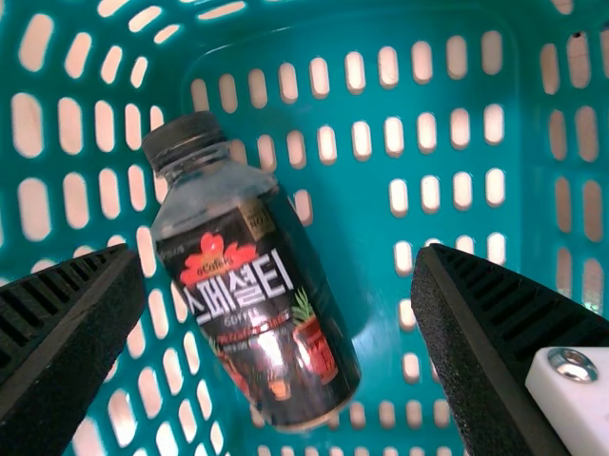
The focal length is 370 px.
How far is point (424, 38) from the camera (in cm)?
19.7
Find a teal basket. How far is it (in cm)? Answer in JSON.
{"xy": [417, 123], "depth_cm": 20.8}
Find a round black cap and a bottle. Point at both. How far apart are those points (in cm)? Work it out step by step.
Round black cap: pixel (197, 130), depth ≈ 17.6 cm
Bottle: pixel (233, 247), depth ≈ 16.5 cm
Gap in the image plane ≈ 5.8 cm
Depth gap = 17.6 − 16.5 = 1.1 cm
Distance = √(gap in the image plane² + depth gap²) = √(5.8² + 1.1²) = 5.9 cm
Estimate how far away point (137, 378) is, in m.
0.18
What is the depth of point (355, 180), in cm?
21.9
